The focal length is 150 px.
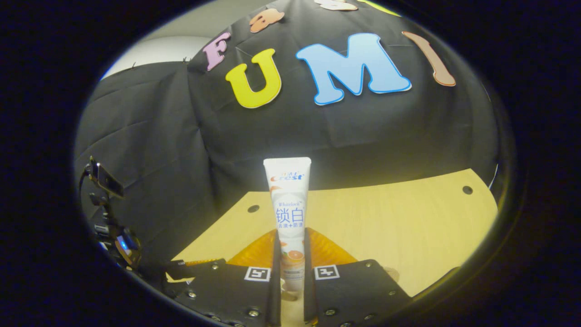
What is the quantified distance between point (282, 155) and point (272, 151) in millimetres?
57

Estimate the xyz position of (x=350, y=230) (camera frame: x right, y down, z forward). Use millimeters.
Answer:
(162, 197, 343)

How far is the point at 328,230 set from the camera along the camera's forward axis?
0.373 meters

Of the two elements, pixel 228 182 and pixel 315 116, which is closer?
pixel 315 116

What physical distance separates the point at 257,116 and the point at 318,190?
18.65 inches

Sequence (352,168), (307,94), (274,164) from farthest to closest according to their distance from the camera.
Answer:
(352,168) → (307,94) → (274,164)

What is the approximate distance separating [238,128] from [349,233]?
0.707m

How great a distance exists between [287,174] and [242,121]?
0.654 meters

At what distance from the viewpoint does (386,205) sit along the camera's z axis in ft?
1.229

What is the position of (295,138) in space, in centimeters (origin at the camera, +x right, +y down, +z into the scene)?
(1.8, -13.7, 58.9)

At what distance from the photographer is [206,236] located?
0.438m

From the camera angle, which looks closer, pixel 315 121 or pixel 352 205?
pixel 352 205

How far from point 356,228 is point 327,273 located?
0.343 m

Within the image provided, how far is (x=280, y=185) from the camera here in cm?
11.9

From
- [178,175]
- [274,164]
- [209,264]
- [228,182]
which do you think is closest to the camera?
[209,264]

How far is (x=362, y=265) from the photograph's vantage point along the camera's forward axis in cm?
6.3

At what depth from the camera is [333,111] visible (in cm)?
46.9

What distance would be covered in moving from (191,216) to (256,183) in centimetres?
52.3

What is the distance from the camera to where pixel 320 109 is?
48.9 centimetres

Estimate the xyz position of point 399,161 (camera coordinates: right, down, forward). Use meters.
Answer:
(0.392, -0.027, 0.423)

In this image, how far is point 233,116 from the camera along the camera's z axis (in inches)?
26.59

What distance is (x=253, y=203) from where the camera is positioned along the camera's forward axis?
2.039 ft

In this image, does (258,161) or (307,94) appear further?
(258,161)
